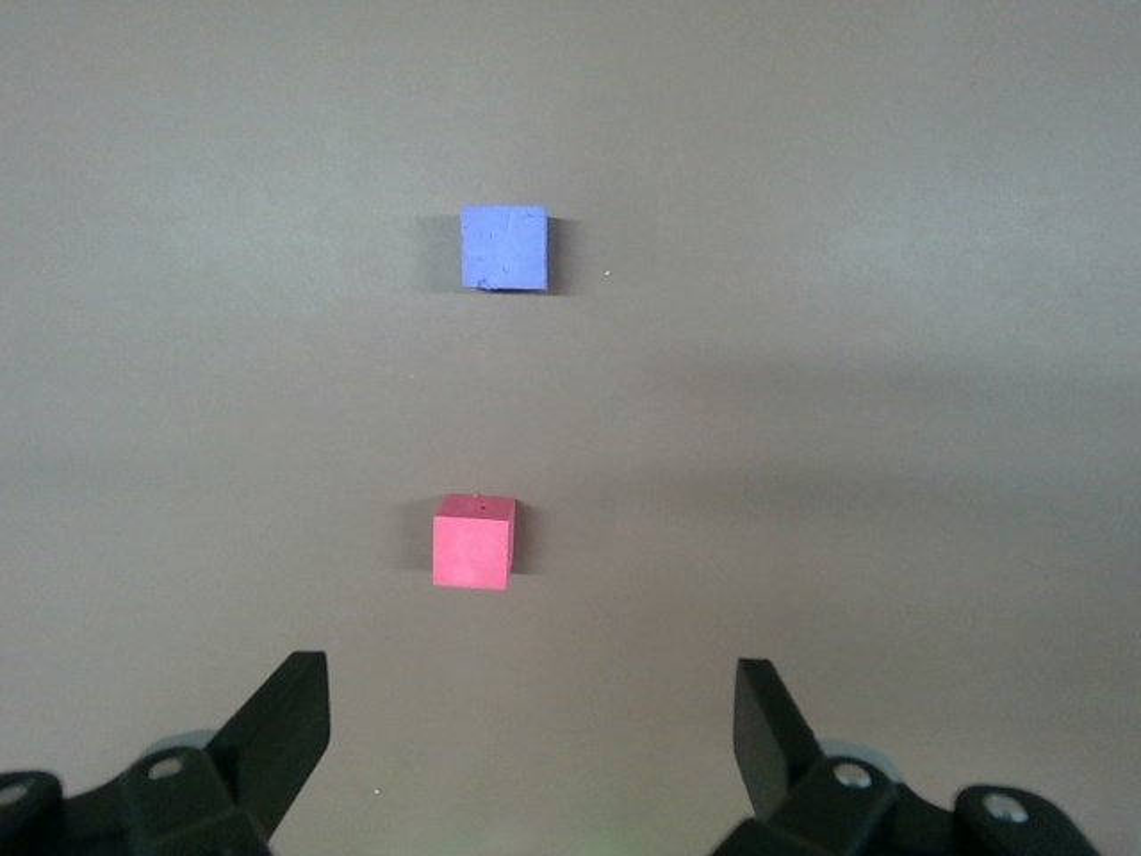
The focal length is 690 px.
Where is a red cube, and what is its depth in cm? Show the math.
Location: (476, 541)
Endpoints: (471, 589), (476, 496)
Size in pixels = √((476 - 471)² + (589 - 496)²) = 93 px
Real size ≈ 7.7 cm
Depth = focal length · real size / size in pixels = 690 · 7.7 / 93 = 57.1 cm
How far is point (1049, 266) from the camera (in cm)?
56.7
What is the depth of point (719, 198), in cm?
55.4
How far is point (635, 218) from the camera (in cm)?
55.7
